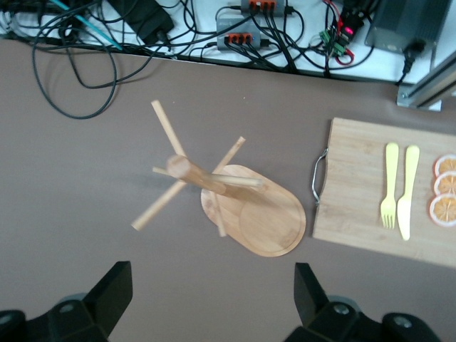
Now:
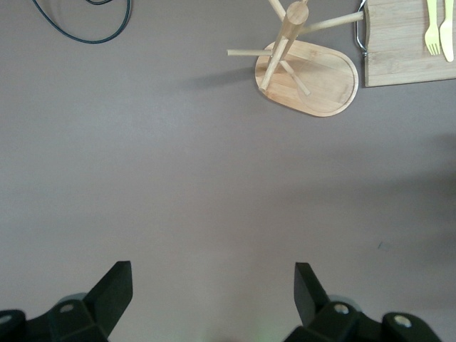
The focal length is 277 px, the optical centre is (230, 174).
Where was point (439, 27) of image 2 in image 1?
[397, 201]
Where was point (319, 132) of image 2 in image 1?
[252, 270]
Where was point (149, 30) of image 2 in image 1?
[121, 121]
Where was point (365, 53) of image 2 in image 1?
[317, 203]
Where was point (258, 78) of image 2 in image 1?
[203, 194]
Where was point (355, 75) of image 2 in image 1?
[302, 222]
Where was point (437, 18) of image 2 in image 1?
[395, 191]
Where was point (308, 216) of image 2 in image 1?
out of view
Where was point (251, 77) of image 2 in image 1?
[198, 191]
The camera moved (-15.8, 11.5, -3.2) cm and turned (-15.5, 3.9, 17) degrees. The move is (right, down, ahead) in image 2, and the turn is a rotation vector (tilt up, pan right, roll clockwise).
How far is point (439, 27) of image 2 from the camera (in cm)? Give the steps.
Same point in image 1: (397, 201)
Lens distortion: small
Corrected for the turn = (397, 201) rotated by (15.5, -3.9, -17) degrees = (367, 79)
Shift in x = 367 - 439 = -72 px
Pixels from centre = 367 - 230 = 137 px
Depth = (focal length × move right - pixels from centre × move ahead) / shift = (277 × (-15.8) - 137 × (-3.2)) / (-72) = (-4376.6 - (-438.4)) / (-72) = -3938.2 / (-72) = 54.7 cm
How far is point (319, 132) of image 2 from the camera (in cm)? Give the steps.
Same point in image 1: (252, 270)
Lens distortion: small
Corrected for the turn = (252, 270) rotated by (15.5, -3.9, -17) degrees = (248, 185)
Shift in x = 248 - 319 = -71 px
Pixels from centre = 248 - 230 = 18 px
Depth = (focal length × move right - pixels from centre × move ahead) / shift = (277 × (-15.8) - 18 × (-3.2)) / (-71) = (-4376.6 - (-57.6)) / (-71) = -4319 / (-71) = 60.8 cm
